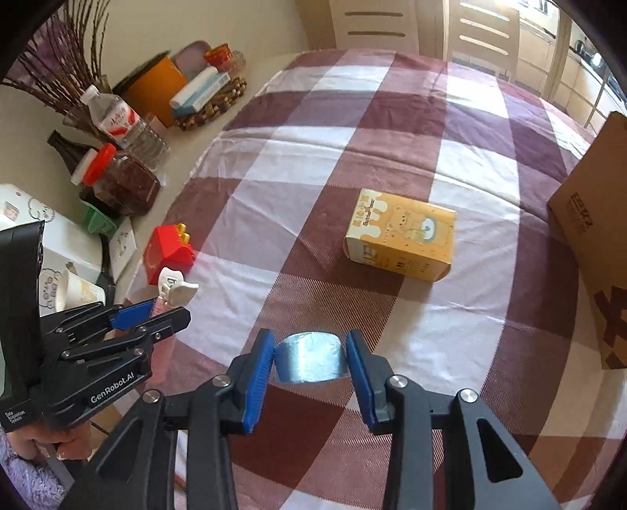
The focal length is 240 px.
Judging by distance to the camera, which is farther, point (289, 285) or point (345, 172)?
point (345, 172)

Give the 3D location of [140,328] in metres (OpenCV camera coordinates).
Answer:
(-0.115, 0.039, 0.132)

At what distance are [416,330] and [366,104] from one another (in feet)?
0.98

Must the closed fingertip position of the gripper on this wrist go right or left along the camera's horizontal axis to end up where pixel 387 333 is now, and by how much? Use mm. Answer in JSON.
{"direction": "right", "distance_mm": 63}

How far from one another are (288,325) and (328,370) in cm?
10.8

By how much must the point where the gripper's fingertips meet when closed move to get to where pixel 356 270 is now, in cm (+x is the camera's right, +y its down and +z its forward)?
(4.1, -3.7, 7.7)

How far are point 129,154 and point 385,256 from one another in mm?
380

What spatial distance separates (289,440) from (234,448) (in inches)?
2.42

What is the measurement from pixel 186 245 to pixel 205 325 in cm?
8.7

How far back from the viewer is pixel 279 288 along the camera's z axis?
0.22 meters

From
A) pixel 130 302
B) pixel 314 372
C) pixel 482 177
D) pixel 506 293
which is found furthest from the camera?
pixel 130 302

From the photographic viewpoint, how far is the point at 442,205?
0.666ft

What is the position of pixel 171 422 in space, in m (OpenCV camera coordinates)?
(-0.048, 0.053, 0.062)

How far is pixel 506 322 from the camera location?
0.511ft

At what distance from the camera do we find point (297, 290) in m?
0.21

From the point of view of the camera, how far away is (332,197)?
236mm

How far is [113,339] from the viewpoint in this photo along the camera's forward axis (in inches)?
4.40

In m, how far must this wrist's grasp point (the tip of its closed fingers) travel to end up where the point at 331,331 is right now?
0.07

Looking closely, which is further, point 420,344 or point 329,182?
point 329,182

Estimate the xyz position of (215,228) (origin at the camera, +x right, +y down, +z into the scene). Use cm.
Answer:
(-10.9, -5.0, 26.3)

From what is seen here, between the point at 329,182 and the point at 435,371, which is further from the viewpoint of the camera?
the point at 329,182

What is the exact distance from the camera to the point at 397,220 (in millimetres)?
163

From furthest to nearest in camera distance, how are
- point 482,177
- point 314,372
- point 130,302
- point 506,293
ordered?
1. point 130,302
2. point 482,177
3. point 506,293
4. point 314,372

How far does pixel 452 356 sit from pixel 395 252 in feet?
0.33

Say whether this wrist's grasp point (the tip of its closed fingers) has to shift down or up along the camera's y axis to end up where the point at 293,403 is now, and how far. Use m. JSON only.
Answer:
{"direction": "down", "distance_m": 0.078}

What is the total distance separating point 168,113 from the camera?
381 millimetres

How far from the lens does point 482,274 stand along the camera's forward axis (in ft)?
0.57
